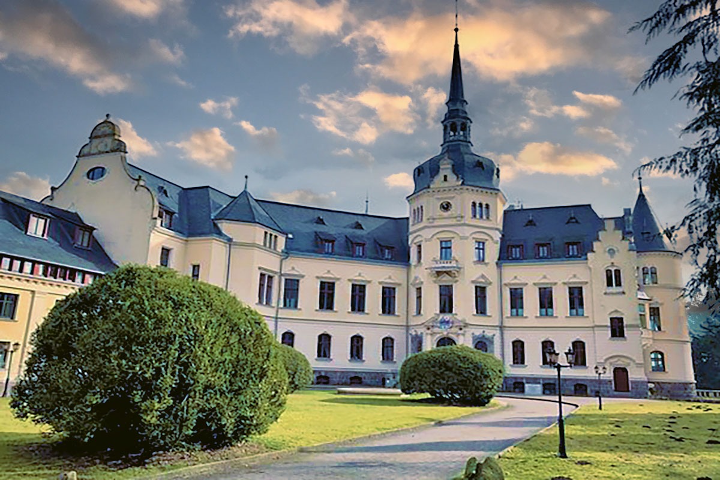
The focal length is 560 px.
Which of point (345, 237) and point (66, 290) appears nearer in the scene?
point (66, 290)

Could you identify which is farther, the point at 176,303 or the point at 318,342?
the point at 318,342

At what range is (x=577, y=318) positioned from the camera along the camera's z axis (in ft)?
137

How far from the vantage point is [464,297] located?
139 feet

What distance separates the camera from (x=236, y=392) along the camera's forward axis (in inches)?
452

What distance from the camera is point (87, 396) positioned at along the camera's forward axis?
9766 millimetres

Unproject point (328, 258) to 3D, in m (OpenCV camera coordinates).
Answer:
(-2.49, 1.50, 44.22)

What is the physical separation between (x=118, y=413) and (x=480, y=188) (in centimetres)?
3673

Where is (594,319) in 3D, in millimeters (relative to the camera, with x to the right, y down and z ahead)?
(17306, 5872, 41250)

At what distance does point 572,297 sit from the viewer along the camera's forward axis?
4231 cm

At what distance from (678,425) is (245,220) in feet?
93.6

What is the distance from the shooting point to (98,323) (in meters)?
10.5

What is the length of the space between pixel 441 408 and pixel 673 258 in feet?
99.8

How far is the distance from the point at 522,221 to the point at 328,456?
3815cm

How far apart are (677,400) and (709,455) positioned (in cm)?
3086

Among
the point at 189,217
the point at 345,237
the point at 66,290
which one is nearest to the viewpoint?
the point at 66,290

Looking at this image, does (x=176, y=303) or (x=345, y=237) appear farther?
(x=345, y=237)

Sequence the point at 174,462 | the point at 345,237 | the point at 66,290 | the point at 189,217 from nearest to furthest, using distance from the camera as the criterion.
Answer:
the point at 174,462 → the point at 66,290 → the point at 189,217 → the point at 345,237

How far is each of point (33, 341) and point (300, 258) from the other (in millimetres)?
32218

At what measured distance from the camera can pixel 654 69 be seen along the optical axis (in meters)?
13.7

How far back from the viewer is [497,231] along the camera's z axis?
44375 millimetres

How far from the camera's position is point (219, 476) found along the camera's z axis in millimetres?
9883

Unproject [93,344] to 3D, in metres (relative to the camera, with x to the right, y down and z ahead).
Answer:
(-4.86, 1.90, 10.17)
